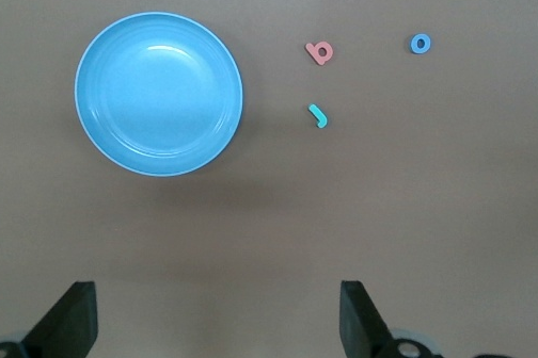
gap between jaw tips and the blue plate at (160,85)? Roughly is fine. around 0.38 meters
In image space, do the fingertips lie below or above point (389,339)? above
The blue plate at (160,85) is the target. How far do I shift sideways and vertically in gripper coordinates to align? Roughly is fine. left 0.09 meters, then up 0.09 meters
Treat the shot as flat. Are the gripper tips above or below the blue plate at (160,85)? below
